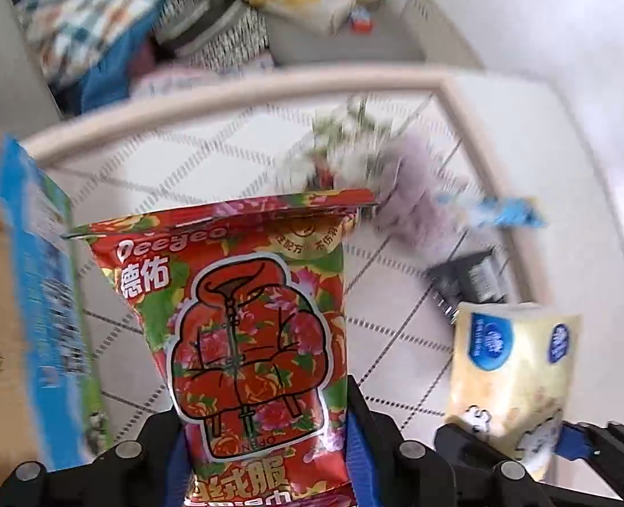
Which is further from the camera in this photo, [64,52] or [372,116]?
[64,52]

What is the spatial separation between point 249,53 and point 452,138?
59.0 centimetres

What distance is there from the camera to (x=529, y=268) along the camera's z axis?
1.072ft

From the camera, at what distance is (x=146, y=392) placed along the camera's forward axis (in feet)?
0.742

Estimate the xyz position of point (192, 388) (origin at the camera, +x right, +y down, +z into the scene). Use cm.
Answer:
(-3.1, 3.6, 8.4)

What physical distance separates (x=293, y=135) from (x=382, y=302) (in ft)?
0.545

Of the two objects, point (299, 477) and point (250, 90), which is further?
point (250, 90)

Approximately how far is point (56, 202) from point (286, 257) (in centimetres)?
23.5

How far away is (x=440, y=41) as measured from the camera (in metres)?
0.707

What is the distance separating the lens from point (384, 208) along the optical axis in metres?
0.274

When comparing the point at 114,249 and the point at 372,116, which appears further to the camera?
the point at 372,116

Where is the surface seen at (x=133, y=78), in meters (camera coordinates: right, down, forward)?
(-0.392, -0.420, 0.660)

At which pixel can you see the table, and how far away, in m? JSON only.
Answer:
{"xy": [208, 172], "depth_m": 0.281}

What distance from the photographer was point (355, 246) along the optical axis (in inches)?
11.37

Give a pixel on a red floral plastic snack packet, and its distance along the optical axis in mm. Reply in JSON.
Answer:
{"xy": [260, 360], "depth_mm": 88}

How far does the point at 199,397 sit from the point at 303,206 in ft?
0.190

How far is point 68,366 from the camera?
176mm

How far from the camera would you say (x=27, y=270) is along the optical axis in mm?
153

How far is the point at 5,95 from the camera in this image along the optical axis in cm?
43.1
